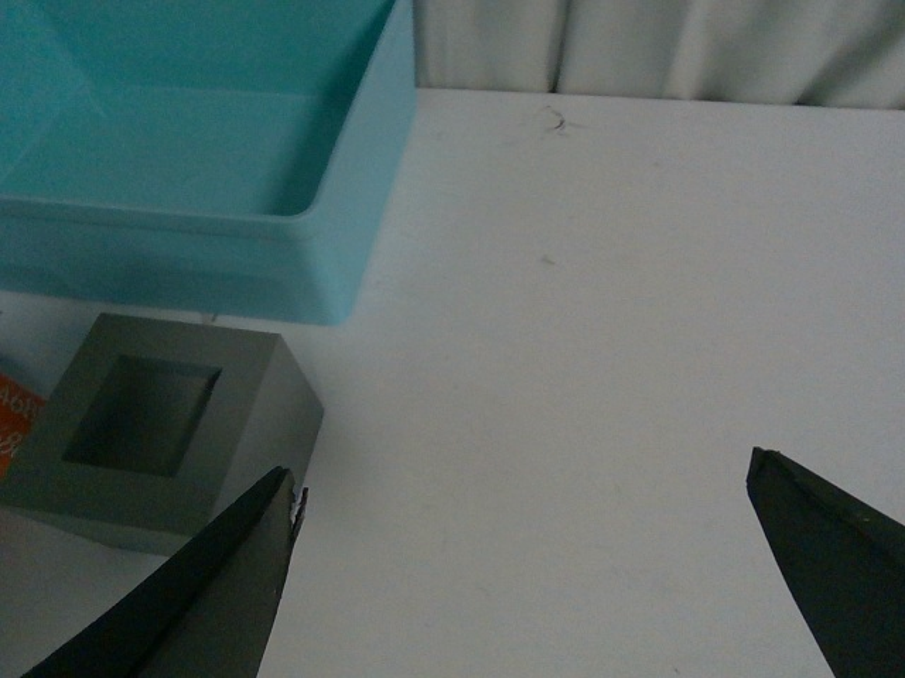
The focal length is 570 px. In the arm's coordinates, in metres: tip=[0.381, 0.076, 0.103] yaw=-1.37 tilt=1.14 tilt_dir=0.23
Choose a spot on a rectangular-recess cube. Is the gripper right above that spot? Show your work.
Rectangular-recess cube: pixel (156, 445)
Where the gripper would land: (486, 634)
Gap right in the image ≈ -0.137 m
Gap up in the image ≈ 0.059 m
Image right, in the arm's axes = (cos(yaw), sin(yaw)) = (cos(-1.37), sin(-1.37)) = (0.199, -0.980)
Image up, in the arm's axes = (-sin(yaw), cos(yaw)) = (0.980, 0.199)
Move = gap right × image right + gap up × image up = -0.137 × (0.199, -0.980) + 0.059 × (0.980, 0.199) = (0.031, 0.146) m
Goal = tip + move = (0.381, 0.076) + (0.031, 0.146) = (0.412, 0.222) m
Distance to move = √(0.031² + 0.146²) = 0.149 m
Lined up (within 0.02 m)? 0.149 ≥ 0.02, so no
